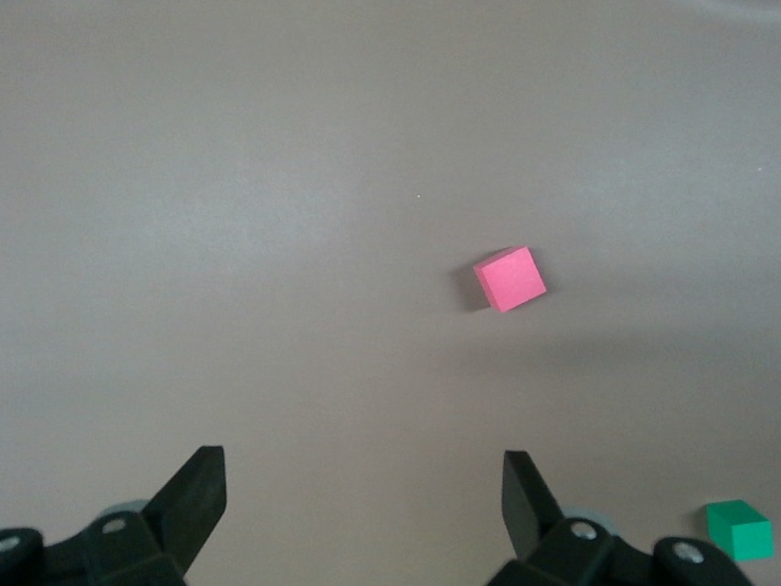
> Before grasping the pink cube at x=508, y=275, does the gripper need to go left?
No.
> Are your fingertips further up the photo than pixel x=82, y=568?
Yes.
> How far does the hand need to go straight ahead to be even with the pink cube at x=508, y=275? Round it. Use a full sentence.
Along where the gripper points, the separation between its tips and the pink cube at x=508, y=275 is 0.40 meters.
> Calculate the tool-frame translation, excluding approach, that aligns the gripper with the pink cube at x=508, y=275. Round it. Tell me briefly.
Go 0.14 meters right and 0.05 meters up.
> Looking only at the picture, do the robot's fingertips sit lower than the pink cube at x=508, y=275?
Yes.
